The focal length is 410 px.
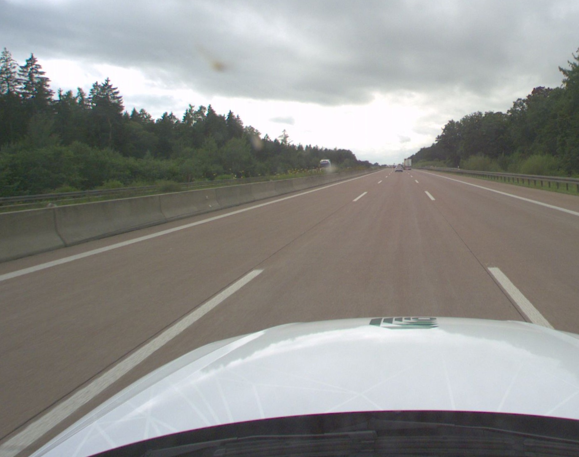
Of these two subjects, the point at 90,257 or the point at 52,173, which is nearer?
the point at 90,257

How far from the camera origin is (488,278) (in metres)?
4.99

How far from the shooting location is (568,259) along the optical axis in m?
5.76

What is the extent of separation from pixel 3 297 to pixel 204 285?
224cm

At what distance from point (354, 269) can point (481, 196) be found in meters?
14.0

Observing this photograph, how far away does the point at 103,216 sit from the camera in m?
11.0

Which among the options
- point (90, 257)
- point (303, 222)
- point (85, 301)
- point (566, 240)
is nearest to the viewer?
point (85, 301)

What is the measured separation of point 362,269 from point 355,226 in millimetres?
4457

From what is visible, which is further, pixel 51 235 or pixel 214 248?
pixel 51 235

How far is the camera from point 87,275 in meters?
7.11

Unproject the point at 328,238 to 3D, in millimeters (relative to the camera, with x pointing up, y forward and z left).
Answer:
(-208, 8796, -872)

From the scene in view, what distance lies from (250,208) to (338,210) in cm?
356

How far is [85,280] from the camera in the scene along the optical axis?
6.72 m

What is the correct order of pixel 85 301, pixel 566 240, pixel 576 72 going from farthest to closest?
pixel 576 72 > pixel 566 240 > pixel 85 301

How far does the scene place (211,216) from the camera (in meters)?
14.2

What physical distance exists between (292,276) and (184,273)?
1.63 m

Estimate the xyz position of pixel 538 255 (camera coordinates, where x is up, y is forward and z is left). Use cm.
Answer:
(-51, 613, -408)

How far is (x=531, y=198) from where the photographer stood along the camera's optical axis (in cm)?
1523

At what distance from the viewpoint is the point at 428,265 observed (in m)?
6.00

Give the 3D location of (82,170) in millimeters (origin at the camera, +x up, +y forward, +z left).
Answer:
(8516, 66038, 27437)

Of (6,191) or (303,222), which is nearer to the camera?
(303,222)

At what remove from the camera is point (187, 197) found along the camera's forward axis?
14.5m

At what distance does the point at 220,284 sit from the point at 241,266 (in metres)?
0.94
